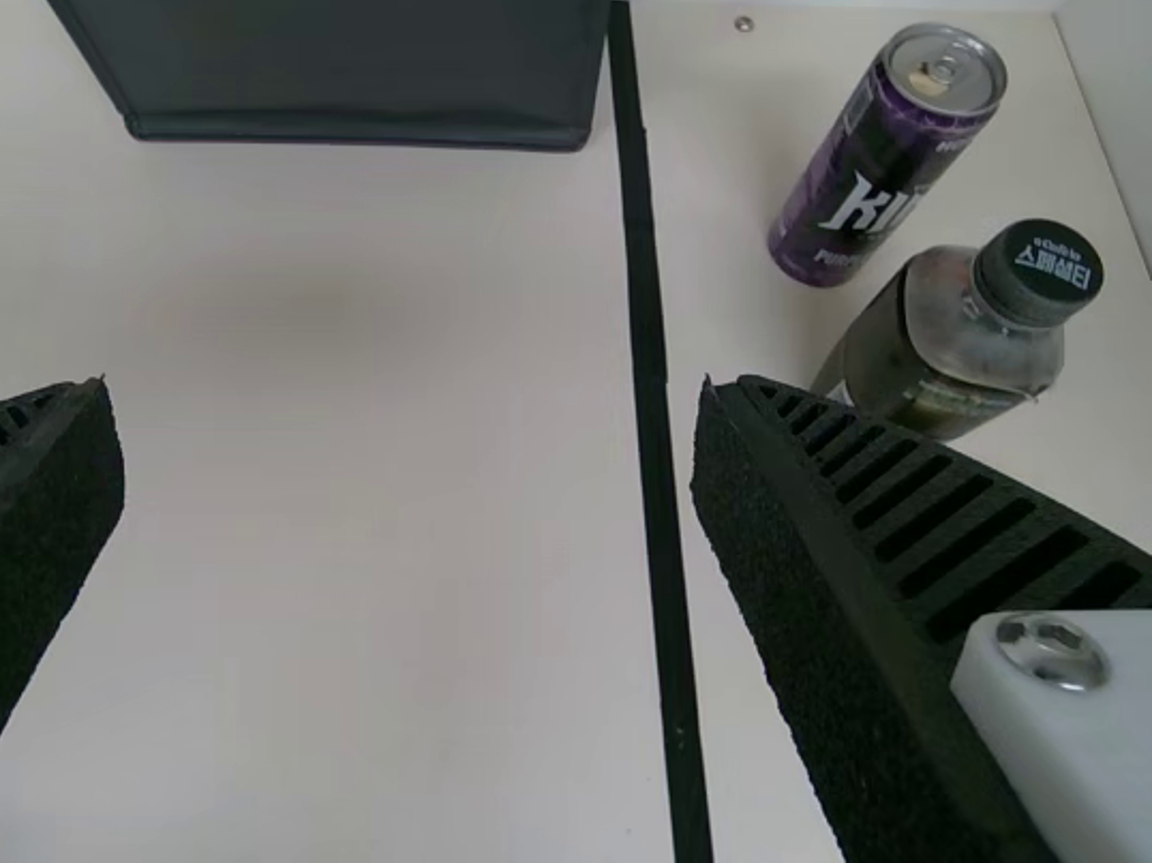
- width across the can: 5.6cm
